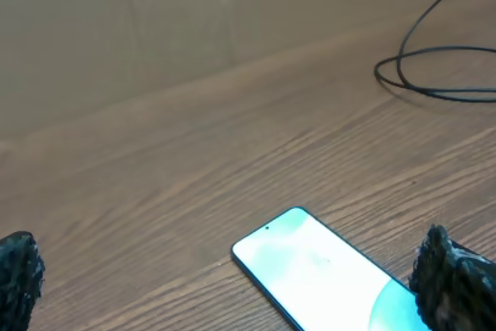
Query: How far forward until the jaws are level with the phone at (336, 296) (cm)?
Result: around 11.4 centimetres
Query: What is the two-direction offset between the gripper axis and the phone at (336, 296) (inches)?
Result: right: 2.7 inches and down: 6.1 inches
